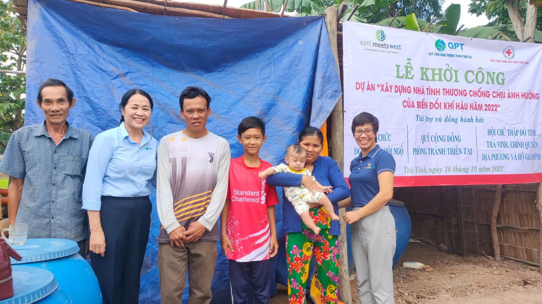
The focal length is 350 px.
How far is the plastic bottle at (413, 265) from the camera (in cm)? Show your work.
Edges: (402, 264), (425, 265)
Real size ~ 31.6 cm
Size in pixels = sqrt((425 - 402)**2 + (265 - 264)**2) = 23 px
Distance = focal length * real size / size in pixels = 350 * 31.6 / 23 = 480.9 cm
